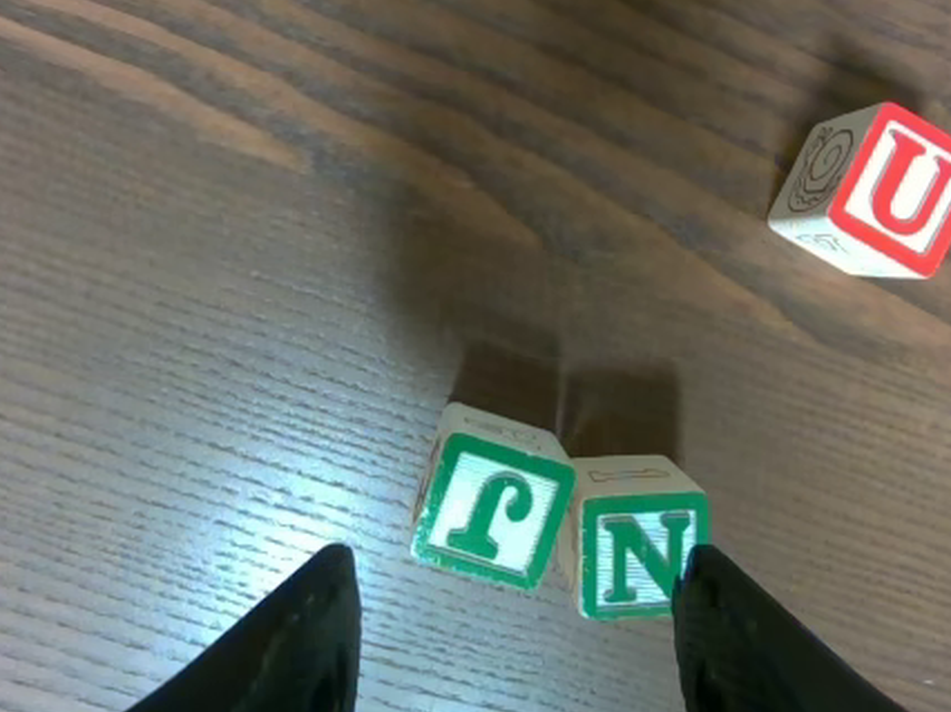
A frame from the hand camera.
**Question:** How far are the tips of the gripper jaws from the cube @ (494, 496)? Use cm.
**Answer:** 6.2 centimetres

**Question:** Fingertips to the block @ (887, 181): how far? Use cm.
**Answer:** 12.6 centimetres

